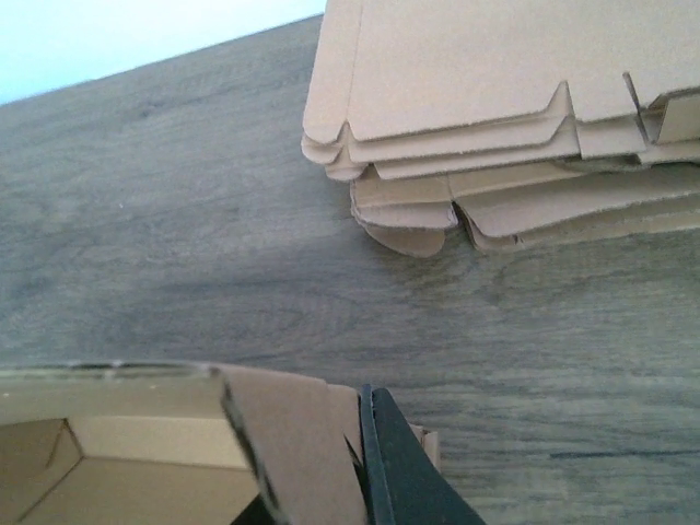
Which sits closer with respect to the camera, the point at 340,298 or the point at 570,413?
the point at 570,413

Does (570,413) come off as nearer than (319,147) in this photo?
Yes

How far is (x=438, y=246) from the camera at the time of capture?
0.24m

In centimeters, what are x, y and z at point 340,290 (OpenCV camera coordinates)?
(-0.4, 1.6, 24.9)

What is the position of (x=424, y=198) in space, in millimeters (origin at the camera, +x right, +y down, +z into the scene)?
(45, -37, 250)

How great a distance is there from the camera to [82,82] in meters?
0.50

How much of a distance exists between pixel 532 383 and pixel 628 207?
0.09 metres

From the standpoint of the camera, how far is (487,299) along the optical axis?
0.22 meters

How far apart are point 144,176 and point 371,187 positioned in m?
0.21

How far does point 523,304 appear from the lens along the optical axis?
214 mm

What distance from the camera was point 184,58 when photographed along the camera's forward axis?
0.46 meters

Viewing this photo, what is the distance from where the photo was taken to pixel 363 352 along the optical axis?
225mm

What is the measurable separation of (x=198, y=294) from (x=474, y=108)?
0.20m

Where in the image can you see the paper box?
(296, 448)

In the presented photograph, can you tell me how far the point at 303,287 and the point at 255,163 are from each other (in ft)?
0.41

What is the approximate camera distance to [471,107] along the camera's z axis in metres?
0.25

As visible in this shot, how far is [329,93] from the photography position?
0.973 feet

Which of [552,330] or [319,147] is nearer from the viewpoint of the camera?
[552,330]
